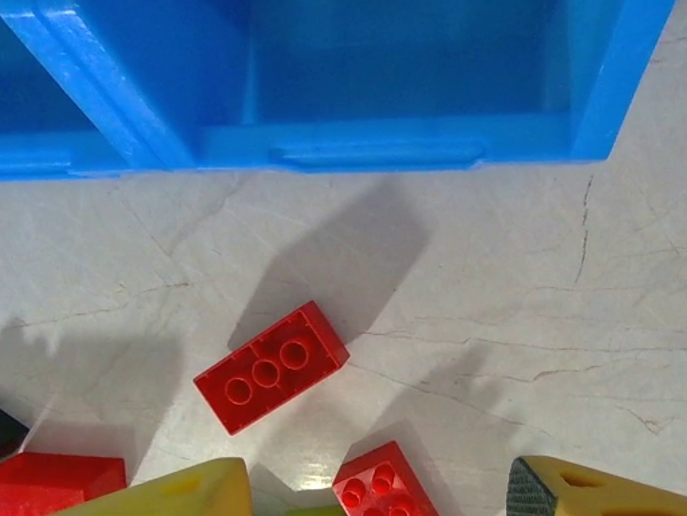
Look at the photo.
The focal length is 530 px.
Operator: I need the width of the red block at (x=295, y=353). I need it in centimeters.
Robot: About 3.1 cm.
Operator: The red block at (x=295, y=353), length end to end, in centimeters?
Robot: About 6.7 cm.
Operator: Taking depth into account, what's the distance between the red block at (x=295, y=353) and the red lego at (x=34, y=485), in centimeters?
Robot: About 14.9 cm.
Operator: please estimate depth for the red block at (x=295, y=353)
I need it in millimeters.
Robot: About 234 mm.
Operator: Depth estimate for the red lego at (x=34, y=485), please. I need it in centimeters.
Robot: About 25.5 cm.
